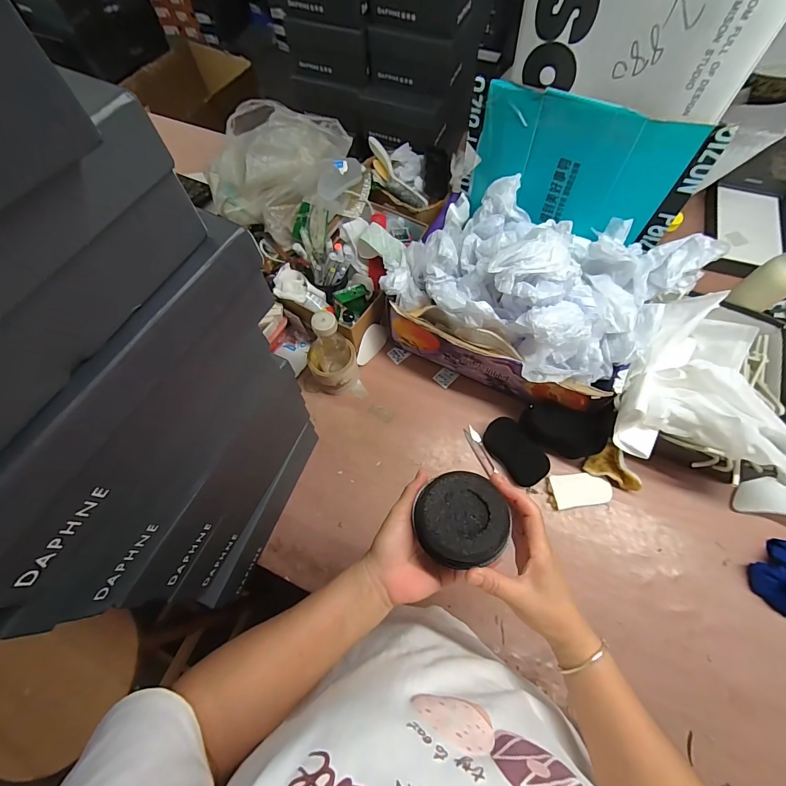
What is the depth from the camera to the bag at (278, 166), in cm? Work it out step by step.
Edge pixels: (304, 113), (244, 227)
Real span across the view ≈ 26.4 cm
Span in pixels = √((304 - 244)² + (227 - 113)²) = 129 px
Focal length ≈ 370 px
Depth = focal length × real span / span in pixels = 370 × 26.4 / 129 = 75.7 cm
